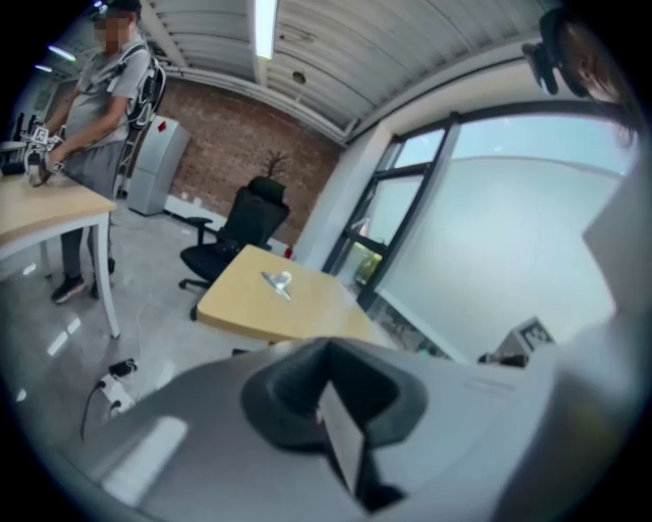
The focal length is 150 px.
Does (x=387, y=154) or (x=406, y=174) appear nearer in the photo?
(x=406, y=174)

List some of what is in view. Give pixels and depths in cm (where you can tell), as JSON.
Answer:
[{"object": "person", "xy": [102, 112]}, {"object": "office chair", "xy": [240, 220], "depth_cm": 124.7}]

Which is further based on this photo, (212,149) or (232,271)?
(212,149)

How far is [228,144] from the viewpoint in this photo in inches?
79.88

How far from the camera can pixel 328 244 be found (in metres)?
2.006

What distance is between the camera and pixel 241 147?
2.128 meters

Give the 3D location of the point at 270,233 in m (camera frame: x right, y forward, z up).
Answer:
(-0.500, 1.305, 0.241)

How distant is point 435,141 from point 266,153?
8.471ft

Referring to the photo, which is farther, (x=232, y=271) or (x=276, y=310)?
(x=232, y=271)

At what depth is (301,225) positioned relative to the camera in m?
2.971

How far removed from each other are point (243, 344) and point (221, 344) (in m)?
0.168

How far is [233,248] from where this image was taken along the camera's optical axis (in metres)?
1.095

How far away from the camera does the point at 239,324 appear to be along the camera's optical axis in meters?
0.313

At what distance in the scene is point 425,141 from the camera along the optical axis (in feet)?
4.427

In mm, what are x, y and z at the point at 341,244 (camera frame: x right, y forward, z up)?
(199, 2037, 227)

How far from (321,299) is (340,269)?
1.488 meters

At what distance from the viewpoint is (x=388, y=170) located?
1.557 m

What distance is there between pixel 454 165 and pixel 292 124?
2723 millimetres
